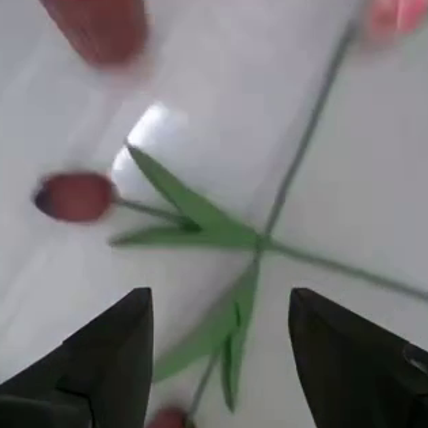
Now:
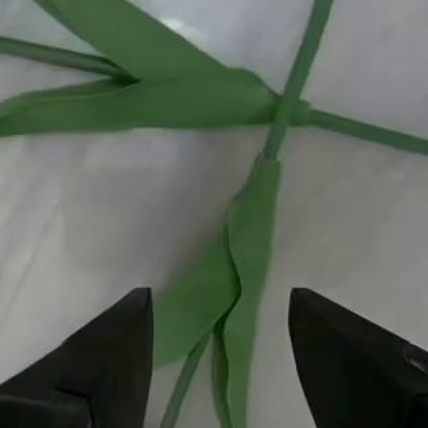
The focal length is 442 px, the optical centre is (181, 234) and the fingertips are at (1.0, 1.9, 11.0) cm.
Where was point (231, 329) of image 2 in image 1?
[234, 341]
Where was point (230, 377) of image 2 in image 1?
[232, 366]
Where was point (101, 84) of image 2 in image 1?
[182, 229]
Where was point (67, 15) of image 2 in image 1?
[170, 195]
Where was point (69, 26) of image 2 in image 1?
[169, 200]
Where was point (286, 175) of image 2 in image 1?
[262, 272]
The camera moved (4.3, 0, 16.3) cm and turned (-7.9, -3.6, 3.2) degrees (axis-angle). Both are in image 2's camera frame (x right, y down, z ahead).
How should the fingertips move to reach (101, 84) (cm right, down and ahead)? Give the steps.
Match in image 1: (182, 229)
Lens distortion: small
Without the rotation = (182, 229) rotated by (7.9, 3.6, -3.2) degrees = (208, 167)
Parallax in x = 208 - 101 = 107 px
Pixels from centre = 208 - 181 = 27 px
Depth = (focal length · move right - pixels from centre · move ahead) / parallax = (442 · 4.3 - 27 · 16.3) / 107 = (1900.6 - 440.1) / 107 = 1460.5 / 107 = 13.6 cm
Right of the camera = (x - centre x) · depth / focal length = (101 - 181) · 13.6 / 442 = -2.5 cm
Down from the camera = (y - centre y) · depth / focal length = (84 - 234) · 13.6 / 442 = -4.6 cm
Offset = (right, down, depth) - fingertips = (-2.5, -4.6, 13.6) - (1.0, 1.9, 11.0) = (-3.5, -6.5, 2.6) cm
Between the fingers? no
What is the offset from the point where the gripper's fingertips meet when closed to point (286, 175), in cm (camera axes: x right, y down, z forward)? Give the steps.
Match in image 1: (262, 272)
Lens distortion: small
Without the rotation = (262, 272) rotated by (7.9, 3.6, -3.2) degrees = (291, 206)
Parallax in y = 206 - 175 = 31 px
Pixels from centre = 206 - 234 = -28 px
Depth = (focal length · move down - pixels from centre · move ahead) / parallax = (442 · 0 - (-28) · 16.3) / 31 = (0 - (-456.4)) / 31 = 456.4 / 31 = 14.7 cm
Right of the camera = (x - centre x) · depth / focal length = (286 - 181) · 14.7 / 442 = 3.5 cm
Down from the camera = (y - centre y) · depth / focal length = (175 - 234) · 14.7 / 442 = -2.0 cm
Offset = (right, down, depth) - fingertips = (3.5, -2.0, 14.7) - (1.0, 1.9, 11.0) = (2.5, -3.9, 3.7) cm
Between the fingers? no
